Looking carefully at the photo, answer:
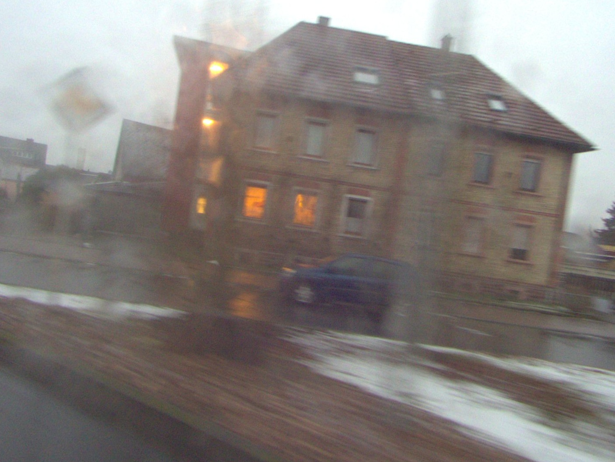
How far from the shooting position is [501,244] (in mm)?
6391

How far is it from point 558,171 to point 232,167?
60.7ft

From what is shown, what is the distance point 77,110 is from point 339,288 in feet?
23.3

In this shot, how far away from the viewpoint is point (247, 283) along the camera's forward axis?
6.27m

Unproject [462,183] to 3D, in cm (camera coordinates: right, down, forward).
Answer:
(227, -66, 627)

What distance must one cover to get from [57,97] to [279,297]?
3.59m

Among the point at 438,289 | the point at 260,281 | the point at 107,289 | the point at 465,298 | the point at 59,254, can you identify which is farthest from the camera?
the point at 59,254

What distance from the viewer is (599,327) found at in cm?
1394

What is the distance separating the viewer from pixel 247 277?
5906 mm

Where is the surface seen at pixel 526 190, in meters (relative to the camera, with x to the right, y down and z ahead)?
(3.03, -0.54, 5.89)

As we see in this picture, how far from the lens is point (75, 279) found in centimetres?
979

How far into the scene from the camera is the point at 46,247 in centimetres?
1384

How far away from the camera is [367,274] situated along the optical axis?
6.94 metres

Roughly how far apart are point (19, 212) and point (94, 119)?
75.4 feet

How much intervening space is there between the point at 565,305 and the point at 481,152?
15.4 meters

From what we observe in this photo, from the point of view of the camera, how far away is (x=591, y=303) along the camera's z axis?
15.8 metres

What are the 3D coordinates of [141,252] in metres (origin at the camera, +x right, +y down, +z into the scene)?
(-2.24, 0.27, 5.88)

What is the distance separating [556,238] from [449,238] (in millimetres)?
16182

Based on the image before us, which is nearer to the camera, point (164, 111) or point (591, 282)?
point (164, 111)

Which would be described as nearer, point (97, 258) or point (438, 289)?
point (438, 289)

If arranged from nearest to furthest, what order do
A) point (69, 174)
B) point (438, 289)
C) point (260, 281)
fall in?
point (438, 289), point (260, 281), point (69, 174)

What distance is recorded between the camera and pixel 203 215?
5476 mm

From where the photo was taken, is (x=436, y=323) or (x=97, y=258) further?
(x=97, y=258)
